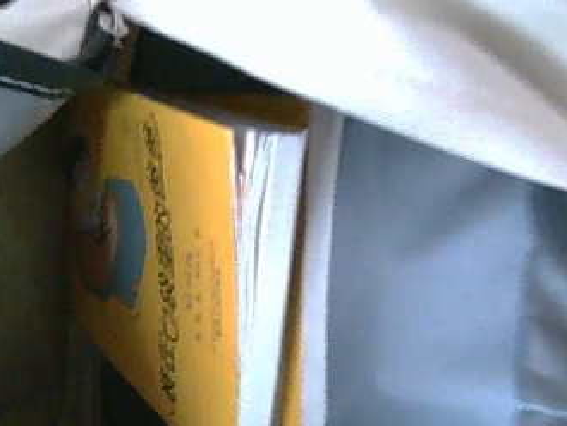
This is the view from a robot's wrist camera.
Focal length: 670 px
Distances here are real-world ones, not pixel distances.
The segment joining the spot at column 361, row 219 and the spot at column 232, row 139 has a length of six centimetres.
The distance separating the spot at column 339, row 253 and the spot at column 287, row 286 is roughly three centimetres.
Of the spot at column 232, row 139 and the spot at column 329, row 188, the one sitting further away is the spot at column 329, row 188.
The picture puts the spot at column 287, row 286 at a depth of twenty-five centimetres.
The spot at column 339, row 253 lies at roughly twenty-six centimetres from the camera.
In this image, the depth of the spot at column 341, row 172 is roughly twenty-six centimetres.
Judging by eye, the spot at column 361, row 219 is twenty-five centimetres from the camera.
